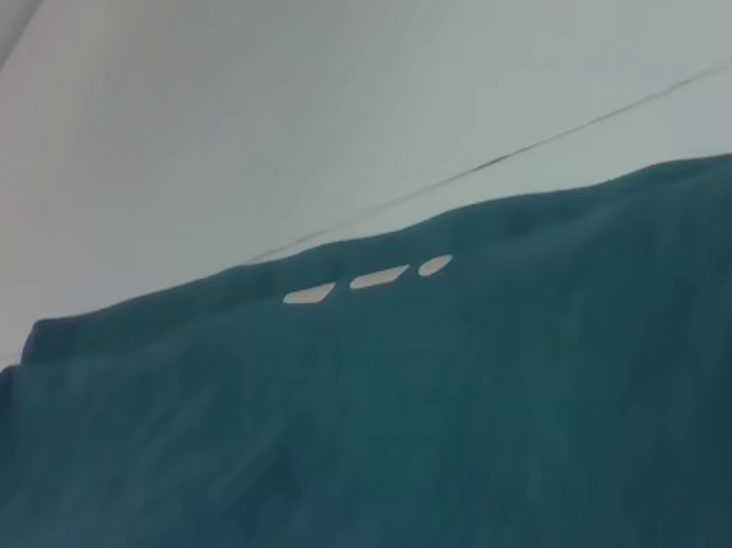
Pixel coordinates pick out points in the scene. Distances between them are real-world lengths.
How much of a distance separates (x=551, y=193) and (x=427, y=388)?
0.311 ft

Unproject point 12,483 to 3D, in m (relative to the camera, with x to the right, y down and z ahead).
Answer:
(-0.182, 0.108, 0.599)

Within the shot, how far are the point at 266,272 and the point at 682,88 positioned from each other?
22.3cm

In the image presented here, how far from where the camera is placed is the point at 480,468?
1.221 feet

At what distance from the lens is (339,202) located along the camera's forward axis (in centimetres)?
56.2

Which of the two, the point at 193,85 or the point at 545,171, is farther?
the point at 193,85

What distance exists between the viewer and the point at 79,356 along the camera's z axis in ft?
2.104

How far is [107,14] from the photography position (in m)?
1.070

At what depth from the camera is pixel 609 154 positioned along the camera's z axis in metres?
0.441

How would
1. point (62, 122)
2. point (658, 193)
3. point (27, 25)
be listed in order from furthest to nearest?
point (27, 25)
point (62, 122)
point (658, 193)

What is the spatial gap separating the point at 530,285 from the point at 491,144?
0.344 ft

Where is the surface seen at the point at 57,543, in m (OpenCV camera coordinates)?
(-0.141, 0.124, 0.529)

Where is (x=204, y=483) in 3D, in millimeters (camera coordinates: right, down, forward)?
(-67, 88, 480)

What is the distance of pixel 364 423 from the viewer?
0.431m

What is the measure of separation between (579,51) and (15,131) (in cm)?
66.9

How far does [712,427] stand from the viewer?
1.048 feet

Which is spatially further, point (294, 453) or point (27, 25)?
point (27, 25)

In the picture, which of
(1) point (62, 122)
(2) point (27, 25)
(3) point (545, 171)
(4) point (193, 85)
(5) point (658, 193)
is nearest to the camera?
(5) point (658, 193)

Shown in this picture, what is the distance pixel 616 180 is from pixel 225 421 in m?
0.200

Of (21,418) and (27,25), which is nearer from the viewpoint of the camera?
(21,418)

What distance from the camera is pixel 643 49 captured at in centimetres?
46.9

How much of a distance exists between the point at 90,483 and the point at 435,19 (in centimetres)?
29.8

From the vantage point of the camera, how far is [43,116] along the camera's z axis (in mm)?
1005
